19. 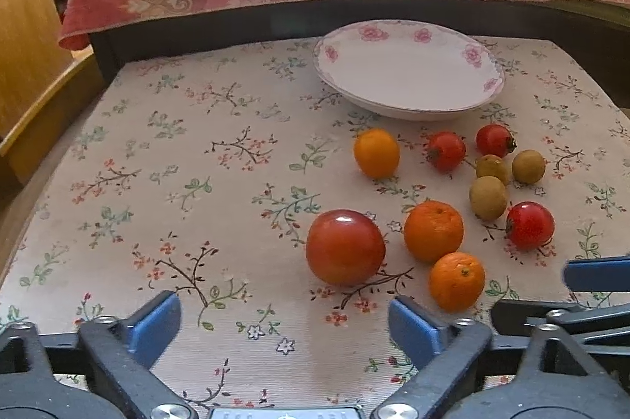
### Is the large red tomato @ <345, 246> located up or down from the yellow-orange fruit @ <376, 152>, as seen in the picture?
down

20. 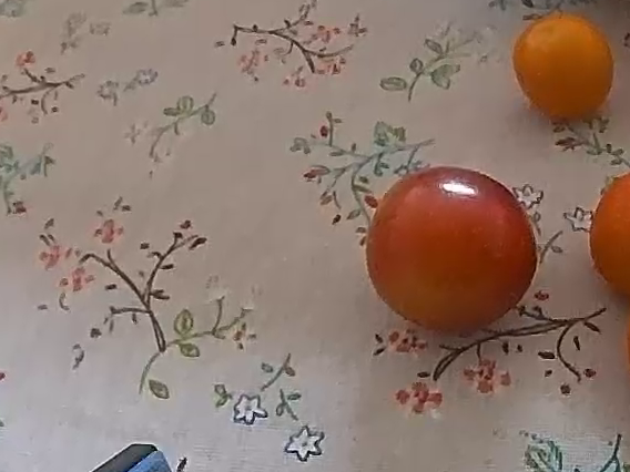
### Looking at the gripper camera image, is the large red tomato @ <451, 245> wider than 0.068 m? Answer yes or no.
no

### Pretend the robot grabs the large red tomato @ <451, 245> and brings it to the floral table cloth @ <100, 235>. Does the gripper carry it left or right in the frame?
left

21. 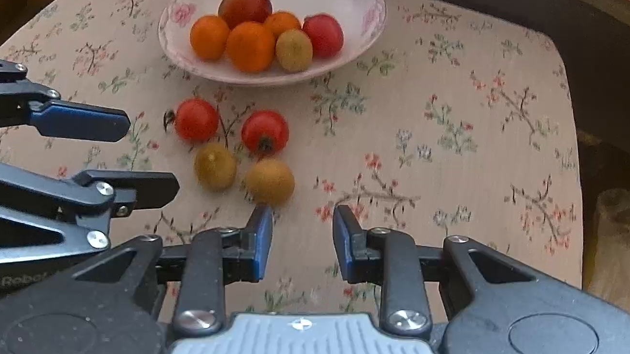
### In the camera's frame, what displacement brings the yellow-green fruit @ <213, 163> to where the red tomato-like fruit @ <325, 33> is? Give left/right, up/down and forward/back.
0.066 m right, 0.088 m up, 0.054 m forward

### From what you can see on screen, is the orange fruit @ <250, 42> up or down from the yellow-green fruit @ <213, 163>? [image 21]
up

